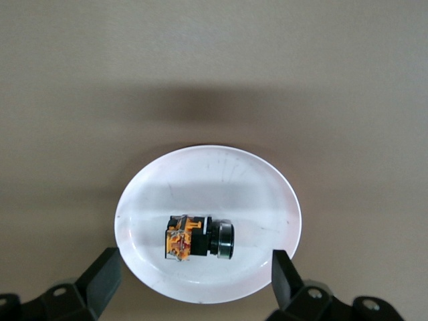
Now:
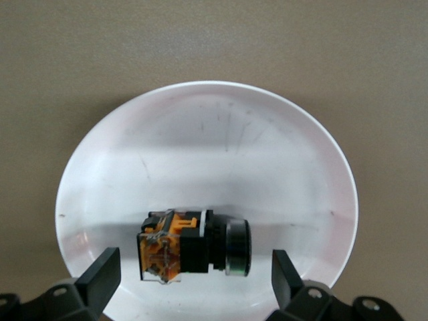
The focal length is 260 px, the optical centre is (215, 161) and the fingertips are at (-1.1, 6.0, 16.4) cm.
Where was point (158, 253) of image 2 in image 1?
[177, 242]
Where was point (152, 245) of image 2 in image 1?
[174, 237]
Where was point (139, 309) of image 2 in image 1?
[159, 278]
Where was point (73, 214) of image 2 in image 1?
[124, 215]
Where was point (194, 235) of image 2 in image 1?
[200, 233]
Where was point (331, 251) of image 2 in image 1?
[286, 246]
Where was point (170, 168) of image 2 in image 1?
[186, 190]
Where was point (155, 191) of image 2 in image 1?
[175, 203]
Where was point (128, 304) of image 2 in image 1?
[152, 274]
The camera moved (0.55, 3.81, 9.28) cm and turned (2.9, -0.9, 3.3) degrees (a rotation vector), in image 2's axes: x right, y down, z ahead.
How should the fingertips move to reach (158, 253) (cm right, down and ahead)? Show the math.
Same point in image 1: (177, 242)
Lens distortion: small
Corrected for the turn = (177, 242) rotated by (-2.9, 0.9, -3.3) degrees = (186, 258)
Shift in x = 186 - 158 = 28 px
Pixels from centre = 186 - 215 = -29 px
Depth = (focal length · move right - pixels from centre · move ahead) / shift = (260 · 0.55 - (-29) · 9.28) / 28 = (143 - (-269.12)) / 28 = 412.12 / 28 = 14.7 cm
Right of the camera = (x - centre x) · depth / focal length = (158 - 215) · 14.7 / 260 = -3.2 cm
Down from the camera = (y - centre y) · depth / focal length = (253 - 161) · 14.7 / 260 = 5.2 cm
Offset = (right, down, depth) - fingertips = (-3.2, 5.2, 14.7) - (-1.1, 6.0, 16.4) = (-2.1, -0.8, -1.7) cm
Between the fingers? maybe
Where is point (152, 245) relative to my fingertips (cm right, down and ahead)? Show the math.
Same point in image 1: (174, 237)
Lens distortion: small
Corrected for the turn = (174, 237) rotated by (-2.9, 0.9, -3.3) degrees = (182, 253)
Shift in x = 182 - 152 = 30 px
Pixels from centre = 182 - 215 = -33 px
Depth = (focal length · move right - pixels from centre · move ahead) / shift = (260 · 0.55 - (-33) · 9.28) / 30 = (143 - (-306.24)) / 30 = 449.24 / 30 = 15.0 cm
Right of the camera = (x - centre x) · depth / focal length = (152 - 215) · 15.0 / 260 = -3.6 cm
Down from the camera = (y - centre y) · depth / focal length = (245 - 161) · 15.0 / 260 = 4.8 cm
Offset = (right, down, depth) - fingertips = (-3.6, 4.8, 15.0) - (-1.1, 6.0, 16.4) = (-2.5, -1.2, -1.4) cm
Between the fingers? maybe
